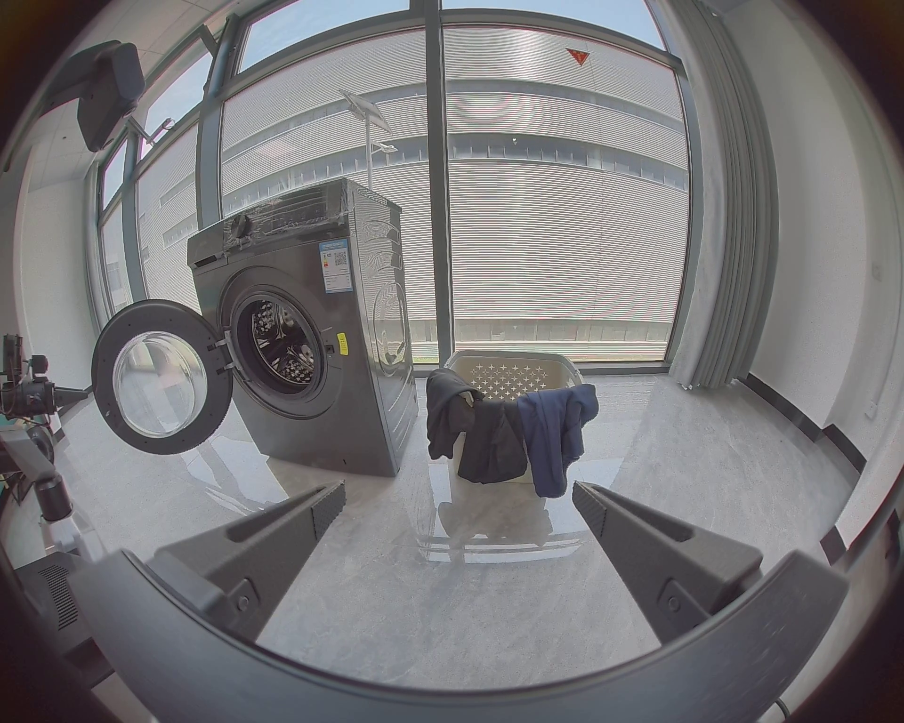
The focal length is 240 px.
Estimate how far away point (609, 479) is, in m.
0.676
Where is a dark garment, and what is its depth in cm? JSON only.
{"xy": [494, 455], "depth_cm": 59.1}
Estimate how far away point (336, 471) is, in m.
0.755
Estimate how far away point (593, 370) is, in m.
1.318
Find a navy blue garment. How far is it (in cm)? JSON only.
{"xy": [553, 415], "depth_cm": 52.4}
